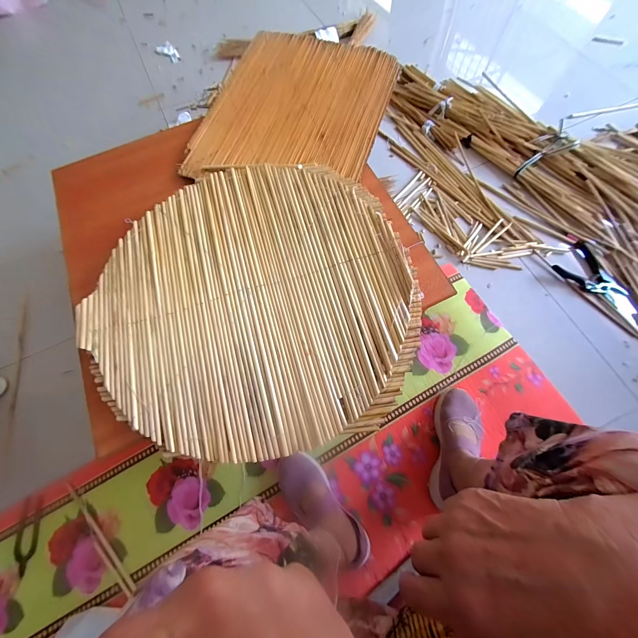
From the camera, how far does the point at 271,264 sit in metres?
0.526

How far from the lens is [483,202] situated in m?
0.865

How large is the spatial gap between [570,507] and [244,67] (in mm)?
1041

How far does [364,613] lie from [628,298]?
1049mm

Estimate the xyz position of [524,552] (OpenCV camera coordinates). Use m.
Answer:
(0.119, 0.135, 0.157)

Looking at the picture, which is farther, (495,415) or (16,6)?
(16,6)

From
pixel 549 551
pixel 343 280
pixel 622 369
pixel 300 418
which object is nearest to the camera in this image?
pixel 549 551

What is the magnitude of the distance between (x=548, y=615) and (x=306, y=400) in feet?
1.136

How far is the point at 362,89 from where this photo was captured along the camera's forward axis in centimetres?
69.3

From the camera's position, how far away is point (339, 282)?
0.505m

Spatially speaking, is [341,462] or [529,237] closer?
[341,462]

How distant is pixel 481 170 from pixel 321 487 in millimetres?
1067

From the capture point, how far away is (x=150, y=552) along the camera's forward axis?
1.923 ft

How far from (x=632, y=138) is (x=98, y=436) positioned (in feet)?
5.438

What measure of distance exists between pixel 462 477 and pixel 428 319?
0.376 metres

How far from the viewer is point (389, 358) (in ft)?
1.513

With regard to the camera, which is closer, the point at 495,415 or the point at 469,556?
the point at 469,556

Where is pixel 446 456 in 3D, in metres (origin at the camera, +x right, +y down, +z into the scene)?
(0.280, 0.301, 0.592)

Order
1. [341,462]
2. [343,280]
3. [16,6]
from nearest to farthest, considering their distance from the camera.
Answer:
[343,280] → [341,462] → [16,6]

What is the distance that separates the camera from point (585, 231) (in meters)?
0.842

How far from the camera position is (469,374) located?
69.3cm

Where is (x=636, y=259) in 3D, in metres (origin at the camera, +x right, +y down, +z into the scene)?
(0.965, -0.182, 0.821)

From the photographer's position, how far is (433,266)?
21.19 inches
